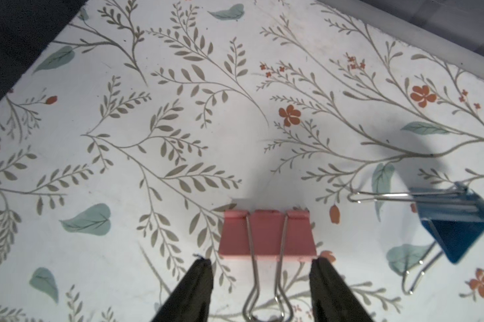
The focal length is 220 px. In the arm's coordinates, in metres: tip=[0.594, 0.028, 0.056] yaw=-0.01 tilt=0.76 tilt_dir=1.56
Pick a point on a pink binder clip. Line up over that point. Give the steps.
Pink binder clip: at (267, 233)
Where the gripper would land: (258, 261)
Offset right in the picture ≈ 0.005 m
Offset up in the picture ≈ 0.011 m
Picture right, in the arm's axes = (cos(yaw), sin(yaw)) = (cos(-0.01), sin(-0.01)) = (1.000, -0.010)
Picture up, in the arm's axes = (-sin(yaw), cos(yaw)) = (0.010, 1.000)
Move = offset right · picture right + offset up · picture up = 0.005 · (1.000, -0.010) + 0.011 · (0.010, 1.000) = (0.005, 0.011) m
Target = tip + move = (0.594, 0.028) + (0.005, 0.011) = (0.599, 0.039) m
Distance to move = √(0.005² + 0.011²) = 0.012 m
Lined up to begin with (within 0.02 m)? 0.012 < 0.02, so yes
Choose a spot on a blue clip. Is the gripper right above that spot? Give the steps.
Blue clip: at (454, 230)
Where the gripper would land: (258, 261)
Offset right in the picture ≈ 0.082 m
Offset up in the picture ≈ 0.014 m
Picture right, in the arm's axes = (cos(yaw), sin(yaw)) = (cos(-0.01), sin(-0.01)) = (1.000, -0.010)
Picture up, in the arm's axes = (-sin(yaw), cos(yaw)) = (0.010, 1.000)
Move = offset right · picture right + offset up · picture up = 0.082 · (1.000, -0.010) + 0.014 · (0.010, 1.000) = (0.082, 0.013) m
Target = tip + move = (0.594, 0.028) + (0.082, 0.013) = (0.676, 0.041) m
Distance to move = √(0.082² + 0.013²) = 0.083 m
Lined up (within 0.02 m)? 0.083 ≥ 0.02, so no
